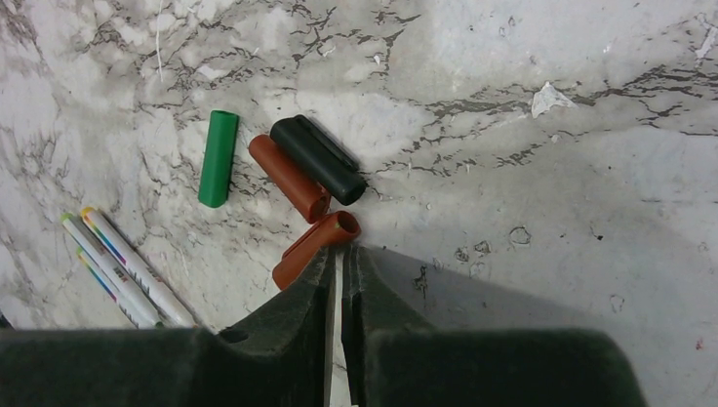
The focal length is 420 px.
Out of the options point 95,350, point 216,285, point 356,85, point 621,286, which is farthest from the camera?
point 216,285

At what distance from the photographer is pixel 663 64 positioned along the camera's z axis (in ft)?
0.311

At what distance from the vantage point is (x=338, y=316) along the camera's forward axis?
0.159 m

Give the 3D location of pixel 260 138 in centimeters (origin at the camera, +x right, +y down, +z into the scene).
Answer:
(-3.9, -2.6, 16.7)

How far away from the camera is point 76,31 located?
272 millimetres

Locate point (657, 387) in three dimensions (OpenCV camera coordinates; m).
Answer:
(0.073, 0.045, 0.103)

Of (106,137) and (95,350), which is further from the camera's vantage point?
(106,137)

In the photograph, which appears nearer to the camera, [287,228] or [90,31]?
[287,228]

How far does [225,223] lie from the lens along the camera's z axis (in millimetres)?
199

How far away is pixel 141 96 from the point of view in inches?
9.16

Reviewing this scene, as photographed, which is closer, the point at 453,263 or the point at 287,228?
the point at 453,263

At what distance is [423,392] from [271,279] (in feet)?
0.526

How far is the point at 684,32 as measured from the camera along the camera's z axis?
92 mm

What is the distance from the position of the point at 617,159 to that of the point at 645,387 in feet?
0.189

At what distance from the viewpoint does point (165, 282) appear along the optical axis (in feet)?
0.786

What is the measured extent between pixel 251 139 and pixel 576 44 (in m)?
0.128

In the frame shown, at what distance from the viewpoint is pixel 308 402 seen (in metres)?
0.075

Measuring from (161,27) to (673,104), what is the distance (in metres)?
0.220

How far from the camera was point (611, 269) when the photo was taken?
0.106m

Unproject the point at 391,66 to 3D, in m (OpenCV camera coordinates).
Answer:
(0.011, -0.044, 0.137)

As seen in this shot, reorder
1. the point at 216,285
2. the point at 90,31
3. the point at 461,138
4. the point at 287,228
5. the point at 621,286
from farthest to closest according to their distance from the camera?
the point at 90,31 > the point at 216,285 > the point at 287,228 > the point at 461,138 > the point at 621,286

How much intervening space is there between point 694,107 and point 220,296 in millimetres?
195
